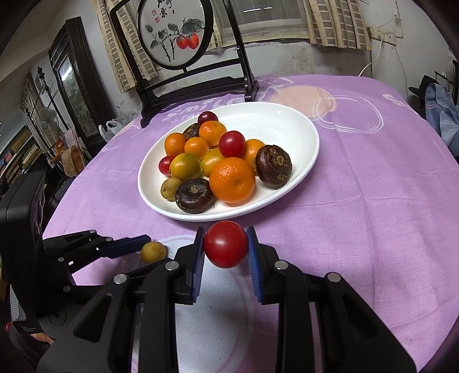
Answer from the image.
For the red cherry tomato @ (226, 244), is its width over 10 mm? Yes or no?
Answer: yes
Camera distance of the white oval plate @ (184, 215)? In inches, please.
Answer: approximately 6.1 in
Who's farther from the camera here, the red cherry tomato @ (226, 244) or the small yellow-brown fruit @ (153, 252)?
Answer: the small yellow-brown fruit
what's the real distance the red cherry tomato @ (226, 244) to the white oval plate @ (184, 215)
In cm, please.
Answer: approximately 6.6 cm
